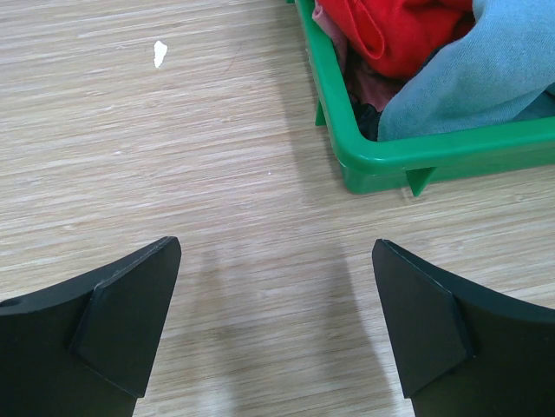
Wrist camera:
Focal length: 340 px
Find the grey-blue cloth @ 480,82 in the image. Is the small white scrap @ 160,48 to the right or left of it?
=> left
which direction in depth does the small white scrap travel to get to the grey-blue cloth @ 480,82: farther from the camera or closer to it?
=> closer
